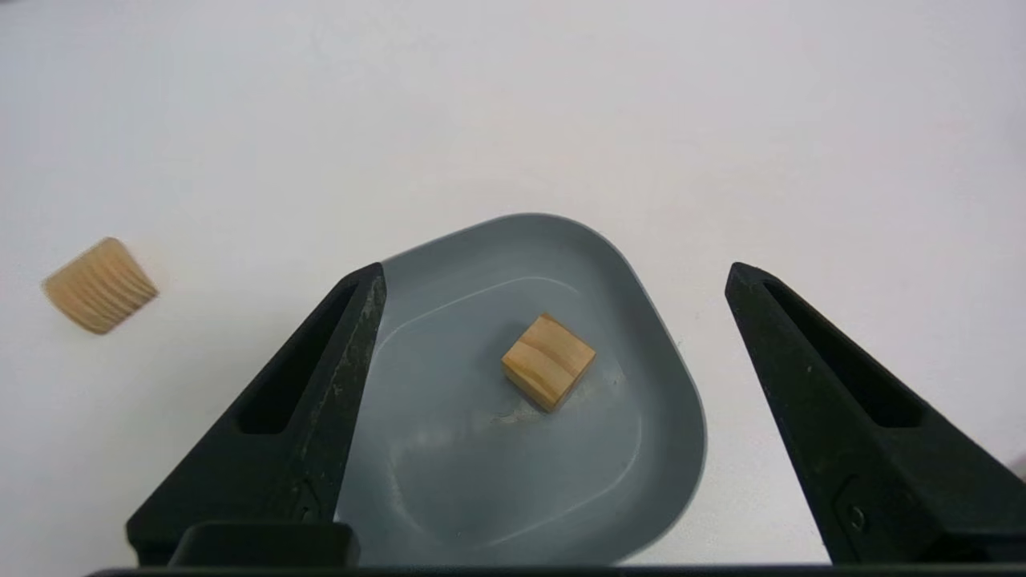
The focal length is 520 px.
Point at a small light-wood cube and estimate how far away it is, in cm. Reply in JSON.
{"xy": [547, 361], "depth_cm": 19.3}
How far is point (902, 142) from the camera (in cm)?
25.7
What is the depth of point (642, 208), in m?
0.249
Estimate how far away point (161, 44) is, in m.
0.304
